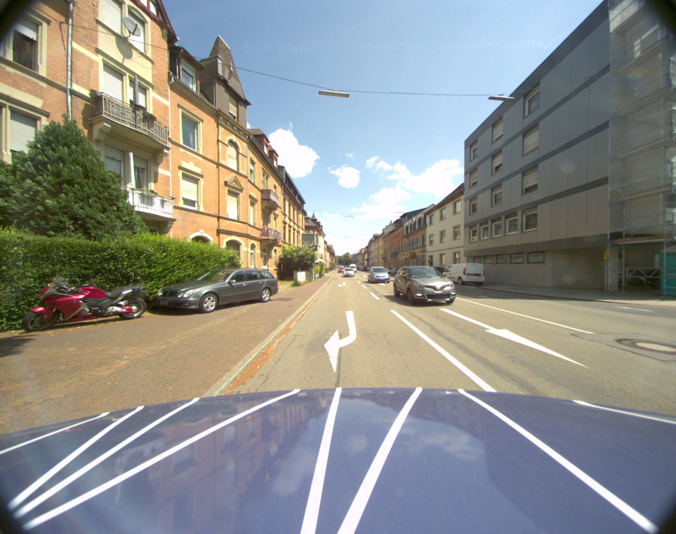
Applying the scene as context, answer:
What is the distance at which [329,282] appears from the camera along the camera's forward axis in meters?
26.7

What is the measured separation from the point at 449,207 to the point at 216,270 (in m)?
28.5

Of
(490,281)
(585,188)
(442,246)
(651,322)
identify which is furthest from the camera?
(442,246)

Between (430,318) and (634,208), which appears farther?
(634,208)

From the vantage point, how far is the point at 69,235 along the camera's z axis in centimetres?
651

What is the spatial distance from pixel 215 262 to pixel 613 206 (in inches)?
732

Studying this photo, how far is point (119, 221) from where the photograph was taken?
7508mm

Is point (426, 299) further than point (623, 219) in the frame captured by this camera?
No

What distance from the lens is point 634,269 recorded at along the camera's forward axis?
11.0m

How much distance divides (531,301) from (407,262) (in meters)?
40.2

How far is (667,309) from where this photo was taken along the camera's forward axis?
8472 millimetres

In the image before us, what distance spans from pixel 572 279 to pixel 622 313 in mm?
8777

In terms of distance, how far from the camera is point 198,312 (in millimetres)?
7295

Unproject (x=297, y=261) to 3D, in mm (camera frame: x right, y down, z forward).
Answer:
(-4463, -907, 25581)

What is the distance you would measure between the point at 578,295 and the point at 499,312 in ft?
24.8

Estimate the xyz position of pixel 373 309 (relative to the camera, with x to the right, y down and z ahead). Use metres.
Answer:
(1.34, 1.56, 9.35)

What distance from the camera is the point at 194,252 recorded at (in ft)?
30.6

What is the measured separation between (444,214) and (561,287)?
18884 millimetres

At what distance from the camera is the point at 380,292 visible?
49.8 feet

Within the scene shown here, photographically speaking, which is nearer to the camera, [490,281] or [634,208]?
[634,208]

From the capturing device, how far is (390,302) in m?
11.0

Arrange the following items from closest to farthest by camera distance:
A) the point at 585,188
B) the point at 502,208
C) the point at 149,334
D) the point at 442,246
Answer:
the point at 149,334 → the point at 585,188 → the point at 502,208 → the point at 442,246

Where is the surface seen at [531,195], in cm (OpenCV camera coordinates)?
(1316, -507, 1627)
